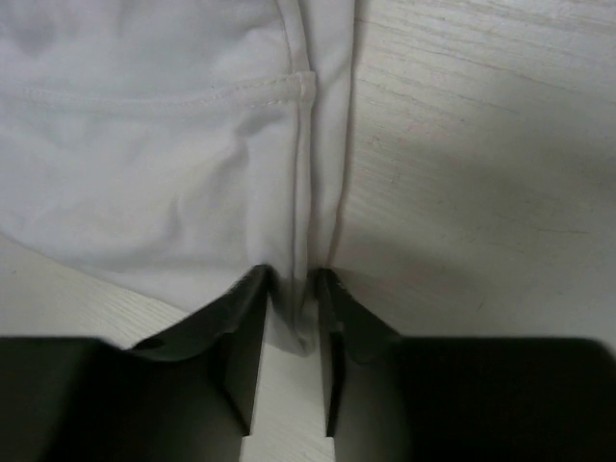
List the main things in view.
White fabric, pale tabletop, black gripper fingers
From where this photo was taken, how far away is the spot at pixel column 396, row 188? Answer in a sentence.
It's about 13.2 centimeters away.
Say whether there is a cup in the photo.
No, there is no cup.
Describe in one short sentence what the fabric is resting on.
The white fabric is lying on a pale surface that looks like wood.
does the spot at pixel column 114, row 59 exceed 10 centimeters in distance from the camera
Return a boolean.
true
Can you see whether the clothing at column 144, row 173 or the spot at pixel column 316, row 116 is farther from the camera? Tell me briefly.
The clothing at column 144, row 173, by depth.
In the actual world, the spot at pixel column 396, row 188 is how far from the clothing at column 144, row 173? Tell me briefly.
Looks like 11.0 centimeters.
